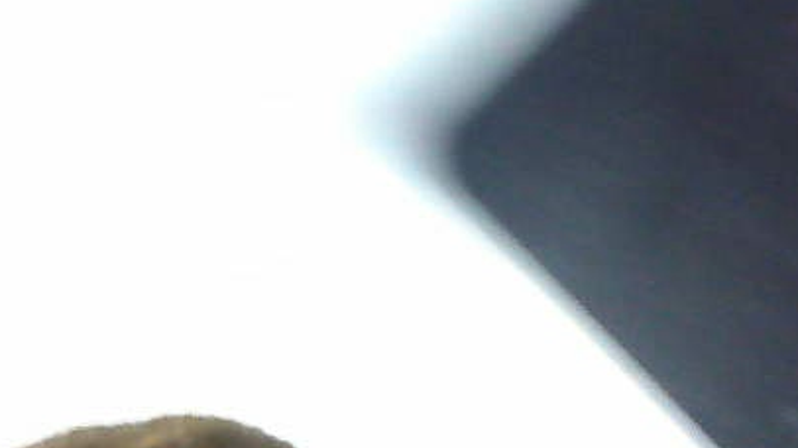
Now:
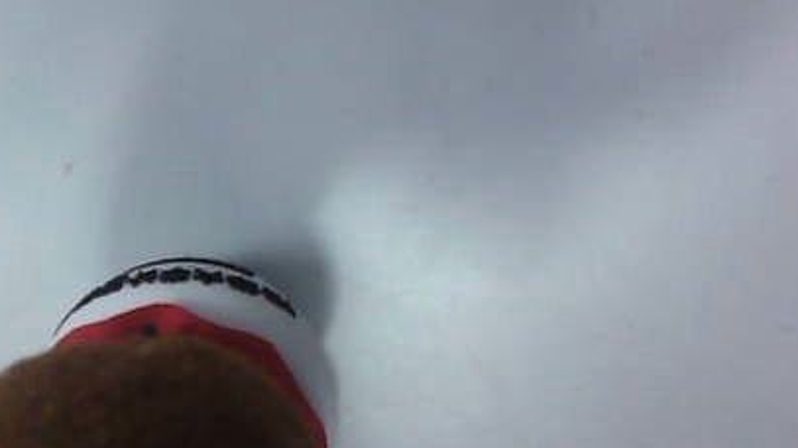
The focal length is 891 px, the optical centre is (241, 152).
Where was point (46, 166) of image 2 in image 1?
out of view
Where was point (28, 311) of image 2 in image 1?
out of view
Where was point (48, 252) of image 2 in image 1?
out of view
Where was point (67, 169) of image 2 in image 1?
out of view
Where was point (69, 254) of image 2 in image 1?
out of view
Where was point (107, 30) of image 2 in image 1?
out of view
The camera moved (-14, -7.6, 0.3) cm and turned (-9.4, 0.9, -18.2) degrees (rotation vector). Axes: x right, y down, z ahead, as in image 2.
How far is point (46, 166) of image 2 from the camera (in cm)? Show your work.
Match in image 1: out of view, so can't triangulate
Depth ≈ 18.7 cm
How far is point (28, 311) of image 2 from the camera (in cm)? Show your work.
Match in image 1: out of view, so can't triangulate
Depth ≈ 19.7 cm
